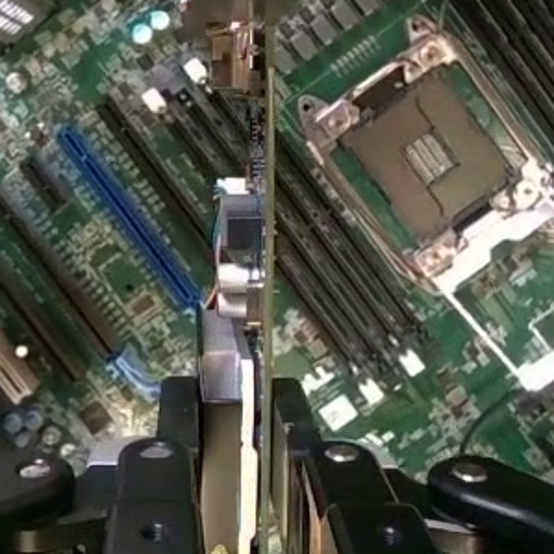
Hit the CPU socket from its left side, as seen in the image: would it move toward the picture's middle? No
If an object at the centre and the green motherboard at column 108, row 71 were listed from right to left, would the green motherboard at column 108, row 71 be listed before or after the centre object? After
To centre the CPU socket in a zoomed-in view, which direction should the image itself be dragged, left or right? Left
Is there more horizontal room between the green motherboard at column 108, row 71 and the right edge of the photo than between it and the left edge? Yes
